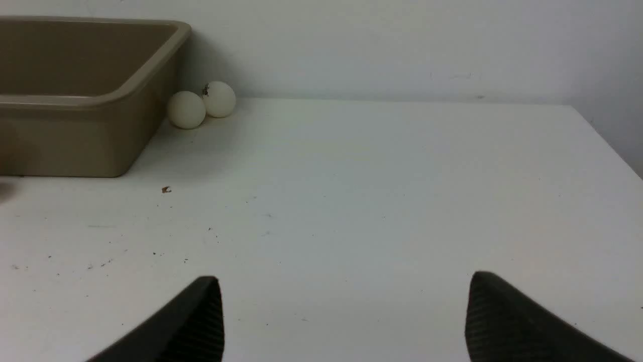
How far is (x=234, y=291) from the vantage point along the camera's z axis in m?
0.319

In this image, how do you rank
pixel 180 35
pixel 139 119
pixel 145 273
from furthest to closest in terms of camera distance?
pixel 180 35
pixel 139 119
pixel 145 273

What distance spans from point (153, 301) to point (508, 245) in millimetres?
271

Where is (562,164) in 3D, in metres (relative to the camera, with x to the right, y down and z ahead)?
(0.239, -0.025, 0.472)

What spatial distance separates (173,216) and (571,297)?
1.027 ft

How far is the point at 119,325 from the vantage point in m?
0.294

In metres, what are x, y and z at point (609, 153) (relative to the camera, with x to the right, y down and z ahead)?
(0.301, -0.039, 0.497)

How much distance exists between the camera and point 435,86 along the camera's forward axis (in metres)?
0.585

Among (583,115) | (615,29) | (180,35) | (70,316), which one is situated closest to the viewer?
(70,316)

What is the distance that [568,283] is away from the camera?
336 millimetres

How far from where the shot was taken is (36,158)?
1.328 feet

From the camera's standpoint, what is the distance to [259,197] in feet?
1.340

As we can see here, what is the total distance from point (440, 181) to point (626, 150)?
1.207 feet

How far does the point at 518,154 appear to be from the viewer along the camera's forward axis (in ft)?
1.598

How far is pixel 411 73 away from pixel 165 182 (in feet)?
1.074

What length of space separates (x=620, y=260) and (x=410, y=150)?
21.3 centimetres

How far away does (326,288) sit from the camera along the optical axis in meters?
0.324

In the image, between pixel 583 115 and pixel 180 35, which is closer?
pixel 180 35

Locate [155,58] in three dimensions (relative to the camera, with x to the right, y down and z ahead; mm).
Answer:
(-166, -123, 431)

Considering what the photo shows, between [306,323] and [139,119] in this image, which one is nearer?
[306,323]

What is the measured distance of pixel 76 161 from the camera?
1.338 feet

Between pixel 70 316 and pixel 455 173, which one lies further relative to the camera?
pixel 455 173

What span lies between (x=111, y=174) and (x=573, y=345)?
42.1cm
